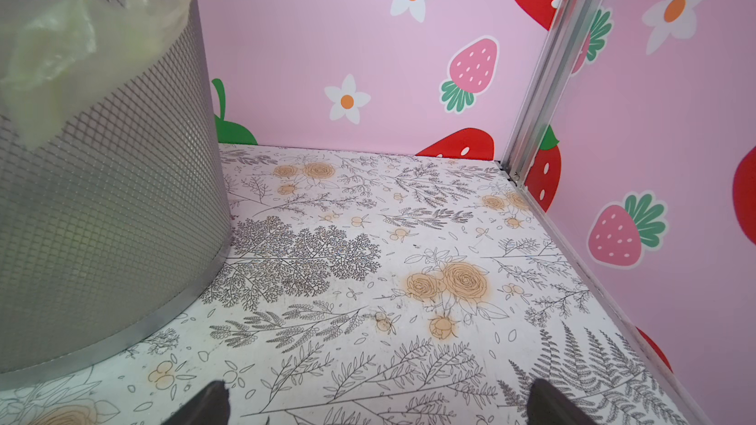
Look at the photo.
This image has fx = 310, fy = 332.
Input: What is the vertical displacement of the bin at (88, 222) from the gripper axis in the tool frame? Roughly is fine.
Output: Up: 22 millimeters.
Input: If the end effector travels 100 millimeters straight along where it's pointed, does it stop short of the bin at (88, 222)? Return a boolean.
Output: False
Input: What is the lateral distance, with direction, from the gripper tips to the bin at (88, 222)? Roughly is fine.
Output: Left: 138 millimeters.
